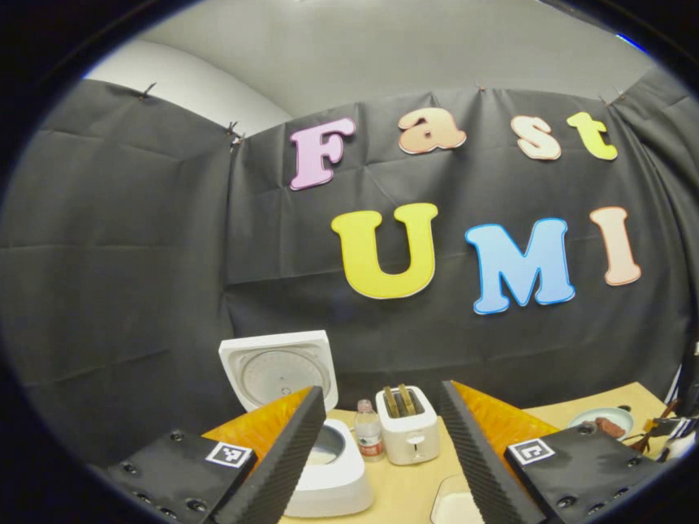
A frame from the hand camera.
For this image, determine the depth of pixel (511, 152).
Approximately 71.0 centimeters
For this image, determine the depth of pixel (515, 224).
Approximately 70.4 centimeters
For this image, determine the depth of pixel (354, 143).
Approximately 92.5 centimeters
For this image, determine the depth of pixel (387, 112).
Approximately 88.6 centimeters
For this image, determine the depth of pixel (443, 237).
Approximately 78.8 centimeters
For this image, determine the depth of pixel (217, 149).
Approximately 104.5 centimeters
